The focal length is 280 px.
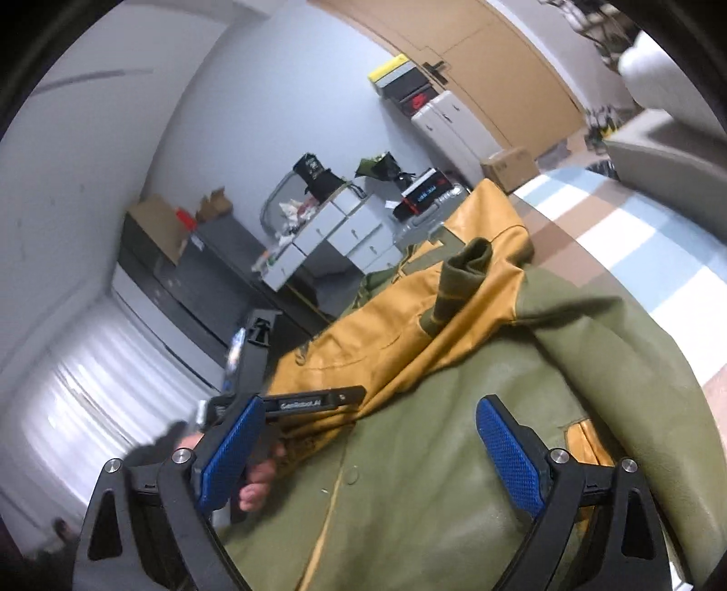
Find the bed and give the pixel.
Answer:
(644, 237)

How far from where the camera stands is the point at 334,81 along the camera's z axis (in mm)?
1391

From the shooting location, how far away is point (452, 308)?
0.594 ft

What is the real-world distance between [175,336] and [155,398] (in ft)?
2.534

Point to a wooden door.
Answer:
(477, 49)

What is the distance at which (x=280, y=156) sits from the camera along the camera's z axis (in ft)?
5.674

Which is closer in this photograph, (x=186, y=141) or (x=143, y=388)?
(x=186, y=141)

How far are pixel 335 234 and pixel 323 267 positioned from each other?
0.473m

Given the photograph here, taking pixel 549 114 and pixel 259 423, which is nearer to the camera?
pixel 259 423

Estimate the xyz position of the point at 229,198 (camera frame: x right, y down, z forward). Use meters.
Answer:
(-1.150, -0.921, 1.947)

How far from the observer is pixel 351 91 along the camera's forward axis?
4.671 feet

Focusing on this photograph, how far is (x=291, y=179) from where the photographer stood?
5.835ft

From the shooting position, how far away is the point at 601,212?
0.156m

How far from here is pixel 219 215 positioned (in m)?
1.887

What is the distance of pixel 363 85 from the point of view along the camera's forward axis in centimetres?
139.2

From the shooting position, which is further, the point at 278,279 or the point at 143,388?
the point at 143,388

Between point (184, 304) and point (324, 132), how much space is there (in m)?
1.865

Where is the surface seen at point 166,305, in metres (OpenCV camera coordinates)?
(-1.955, -0.067, 2.188)

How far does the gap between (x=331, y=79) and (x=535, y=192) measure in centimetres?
185.2
